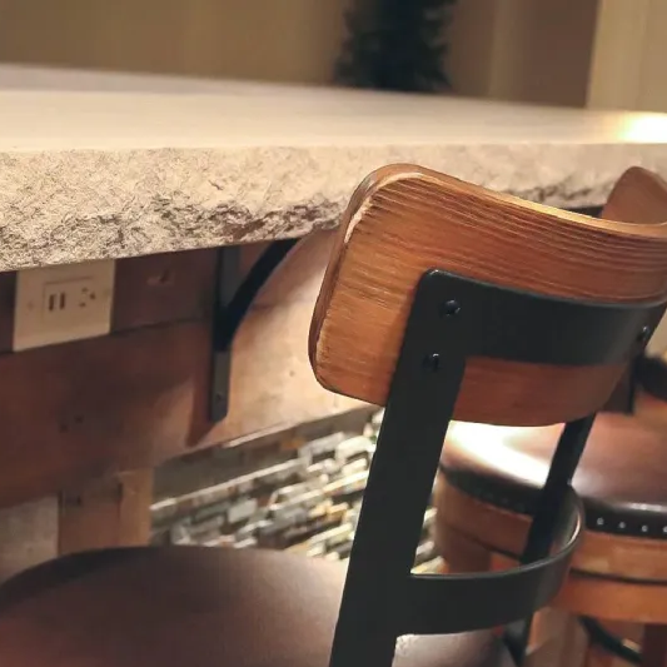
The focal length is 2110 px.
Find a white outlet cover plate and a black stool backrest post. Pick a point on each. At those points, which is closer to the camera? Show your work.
White outlet cover plate: at (61, 303), depth ≈ 223.9 cm
Black stool backrest post: at (432, 366), depth ≈ 169.3 cm
Comparison: 169.3 < 223.9
Closer: black stool backrest post
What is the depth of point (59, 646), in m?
1.930
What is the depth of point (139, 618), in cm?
198.2
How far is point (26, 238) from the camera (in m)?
1.743
